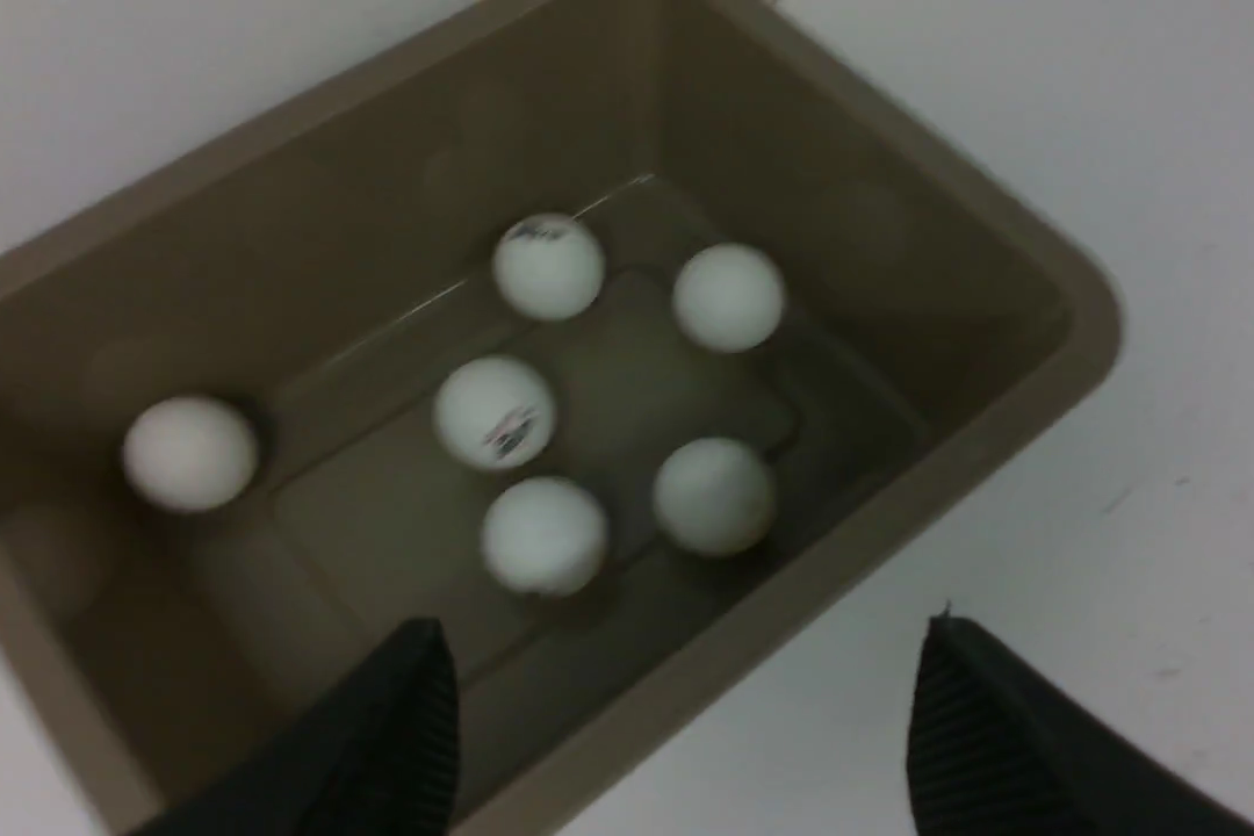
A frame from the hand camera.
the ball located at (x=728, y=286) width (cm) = 3.8
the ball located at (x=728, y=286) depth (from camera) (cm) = 36.0
